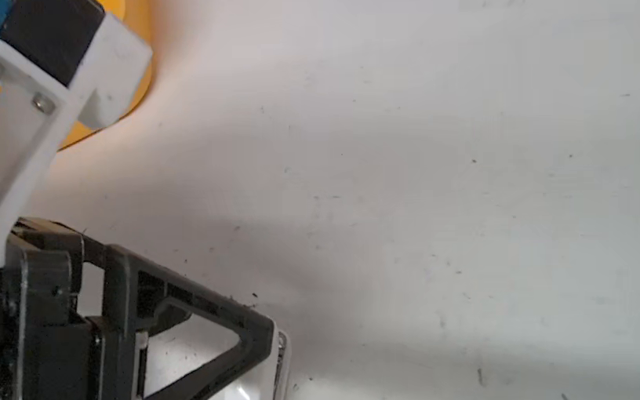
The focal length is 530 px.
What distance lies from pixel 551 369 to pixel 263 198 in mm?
188

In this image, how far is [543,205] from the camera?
30.5 centimetres

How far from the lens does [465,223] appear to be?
1.022 feet

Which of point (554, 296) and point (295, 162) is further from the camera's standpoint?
point (295, 162)

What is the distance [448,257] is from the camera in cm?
30.3

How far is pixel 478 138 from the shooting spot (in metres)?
0.339

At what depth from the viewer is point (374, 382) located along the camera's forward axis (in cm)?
27.5

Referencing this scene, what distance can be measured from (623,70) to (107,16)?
0.919 ft

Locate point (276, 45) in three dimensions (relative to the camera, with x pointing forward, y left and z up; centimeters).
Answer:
(43.9, 3.9, 11.2)

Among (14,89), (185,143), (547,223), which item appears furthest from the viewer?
(185,143)

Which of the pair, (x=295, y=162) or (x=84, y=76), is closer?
(x=84, y=76)

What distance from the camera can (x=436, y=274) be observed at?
0.983 ft

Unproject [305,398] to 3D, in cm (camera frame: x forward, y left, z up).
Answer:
(27.8, 0.9, -10.0)

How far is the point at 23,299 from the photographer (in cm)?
12.7

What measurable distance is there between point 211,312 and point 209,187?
0.674 ft

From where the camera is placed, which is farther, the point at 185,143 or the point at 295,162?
the point at 185,143

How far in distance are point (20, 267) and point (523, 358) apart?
0.226 meters

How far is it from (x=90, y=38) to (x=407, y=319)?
0.202 m

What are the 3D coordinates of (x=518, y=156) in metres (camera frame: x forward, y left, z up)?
(0.326, -0.103, 0.019)

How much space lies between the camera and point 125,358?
14.7 cm

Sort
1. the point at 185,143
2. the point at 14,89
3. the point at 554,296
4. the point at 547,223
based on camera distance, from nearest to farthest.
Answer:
the point at 14,89
the point at 554,296
the point at 547,223
the point at 185,143

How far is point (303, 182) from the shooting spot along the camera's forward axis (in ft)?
1.174

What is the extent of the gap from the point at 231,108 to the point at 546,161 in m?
0.216
